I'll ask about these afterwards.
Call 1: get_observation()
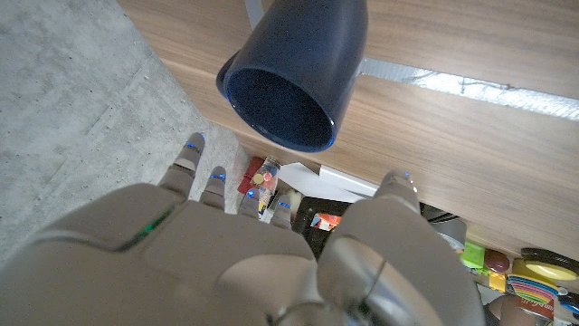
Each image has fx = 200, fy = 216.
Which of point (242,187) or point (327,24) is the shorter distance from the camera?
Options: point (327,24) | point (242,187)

point (327,24)

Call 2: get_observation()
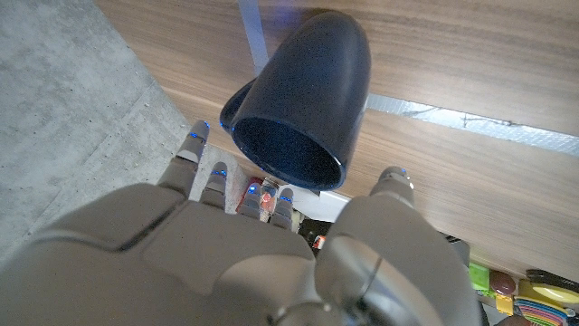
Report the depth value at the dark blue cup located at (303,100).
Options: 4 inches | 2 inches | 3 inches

4 inches

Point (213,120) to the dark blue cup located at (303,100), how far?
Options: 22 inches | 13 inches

13 inches

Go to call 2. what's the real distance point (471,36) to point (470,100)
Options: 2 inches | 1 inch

2 inches

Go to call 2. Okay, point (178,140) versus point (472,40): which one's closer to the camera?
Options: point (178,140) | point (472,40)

point (472,40)

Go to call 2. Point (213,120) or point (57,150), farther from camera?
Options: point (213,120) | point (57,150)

point (213,120)

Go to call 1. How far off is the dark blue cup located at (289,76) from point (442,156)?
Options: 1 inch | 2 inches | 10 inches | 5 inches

10 inches

